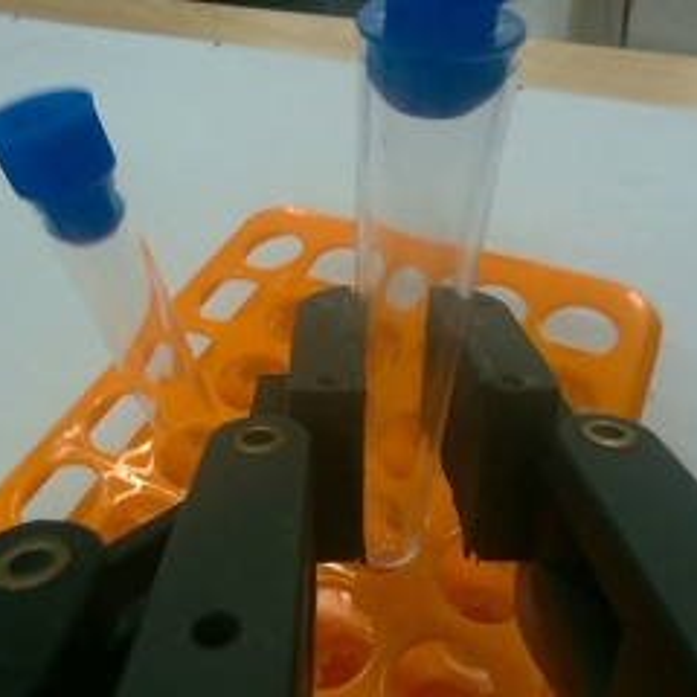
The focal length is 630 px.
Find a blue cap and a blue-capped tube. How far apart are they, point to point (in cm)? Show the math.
Blue cap: at (45, 137), depth ~ 8.6 cm
Blue-capped tube: at (439, 45), depth ~ 4.6 cm
Gap across the image ~ 4.9 cm
Depth gap = 8.6 - 4.6 = 4.0 cm
Distance = sqrt(gap across the image**2 + depth gap**2) = sqrt(4.9**2 + 4.0**2) = 6.3 cm
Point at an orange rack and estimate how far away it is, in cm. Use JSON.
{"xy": [416, 637], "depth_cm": 11.0}
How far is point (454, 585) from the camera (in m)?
0.115
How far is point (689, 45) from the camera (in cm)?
161.5
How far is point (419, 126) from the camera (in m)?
0.051
